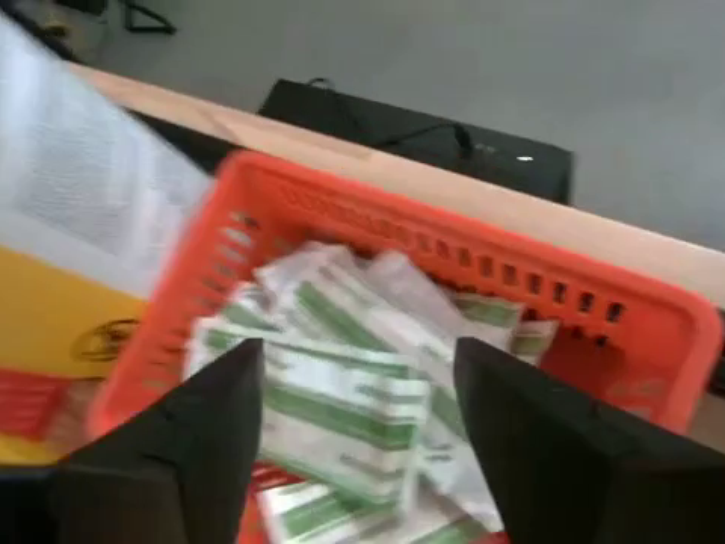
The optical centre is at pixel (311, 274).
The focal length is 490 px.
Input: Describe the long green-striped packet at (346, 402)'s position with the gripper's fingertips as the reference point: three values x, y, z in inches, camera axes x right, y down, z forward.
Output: [-0.1, 0.8, 1.3]
